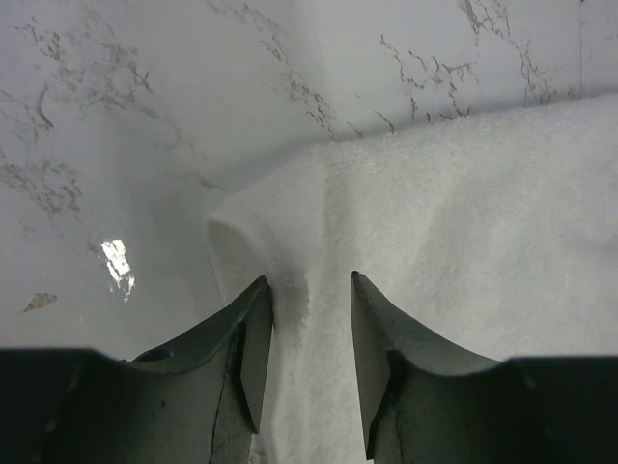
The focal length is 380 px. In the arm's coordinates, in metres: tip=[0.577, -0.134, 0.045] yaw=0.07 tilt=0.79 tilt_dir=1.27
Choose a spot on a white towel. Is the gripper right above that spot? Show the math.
White towel: pixel (479, 219)
Spot straight below the gripper: (304, 275)
Gap right in the picture ≈ 0.095 m
Gap up in the picture ≈ 0.018 m
Picture right, in the arm's axes = (cos(yaw), sin(yaw)) = (cos(0.07), sin(0.07)) = (0.998, 0.070)
Picture up, in the arm's axes = (-sin(yaw), cos(yaw)) = (-0.070, 0.998)
Move = gap right × picture right + gap up × picture up = 0.095 × (0.998, 0.070) + 0.018 × (-0.070, 0.998) = (0.094, 0.025) m
Goal = tip + move = (0.577, -0.134) + (0.094, 0.025) = (0.671, -0.109) m
Length of the move = √(0.094² + 0.025²) = 0.097 m
Lined up (within 0.02 m)? 0.097 ≥ 0.02, so no
